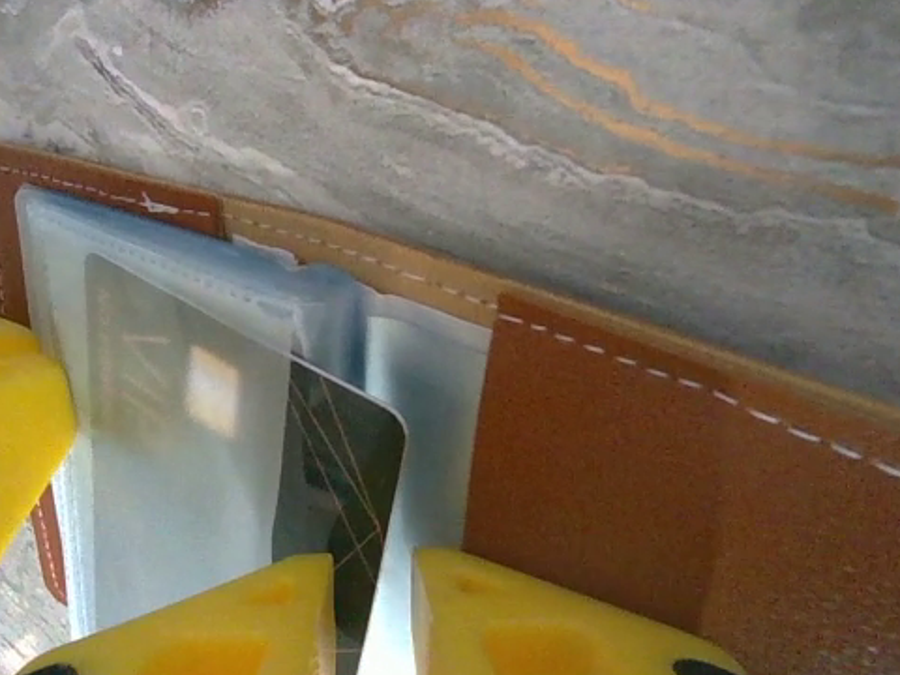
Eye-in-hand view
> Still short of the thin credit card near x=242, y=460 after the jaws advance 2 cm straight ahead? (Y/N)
N
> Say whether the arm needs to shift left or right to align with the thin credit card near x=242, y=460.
left
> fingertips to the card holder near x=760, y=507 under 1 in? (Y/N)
N
